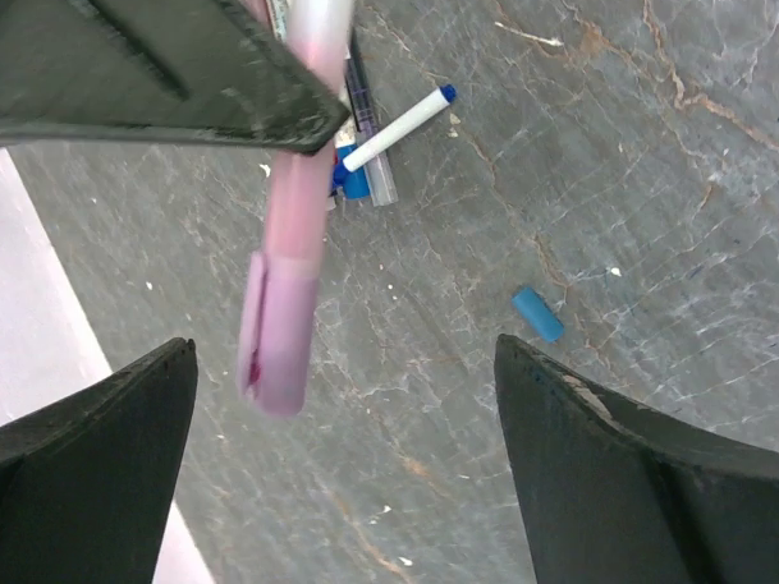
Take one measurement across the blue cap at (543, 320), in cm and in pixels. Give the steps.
Actual size ≈ 3.0 cm
Opposite edges: (519, 293), (558, 337)
Apparent size = √((558 - 519)² + (337 - 293)²) = 59 px
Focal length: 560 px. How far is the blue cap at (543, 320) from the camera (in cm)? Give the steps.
Distance = focal length × actual size / apparent size = 560 × 3.0 / 59 = 28.5 cm
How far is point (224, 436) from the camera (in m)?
0.522
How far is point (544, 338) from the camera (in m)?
0.288
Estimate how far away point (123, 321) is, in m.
0.563
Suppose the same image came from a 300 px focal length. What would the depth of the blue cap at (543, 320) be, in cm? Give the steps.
Distance = focal length × actual size / apparent size = 300 × 3.0 / 59 = 15.3 cm
